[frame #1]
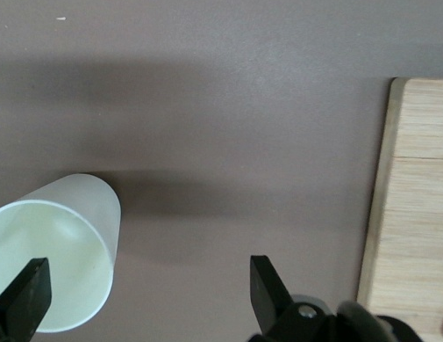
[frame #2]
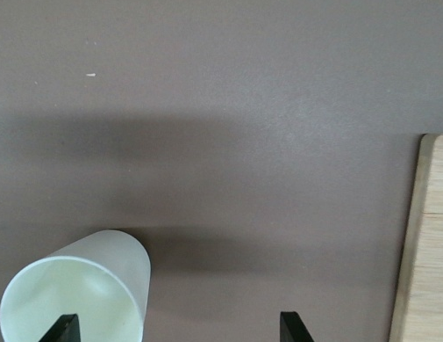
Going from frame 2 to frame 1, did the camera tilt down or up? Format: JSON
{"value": "down"}
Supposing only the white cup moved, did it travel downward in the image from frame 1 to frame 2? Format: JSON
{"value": "yes"}
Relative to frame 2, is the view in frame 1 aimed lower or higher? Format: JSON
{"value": "lower"}
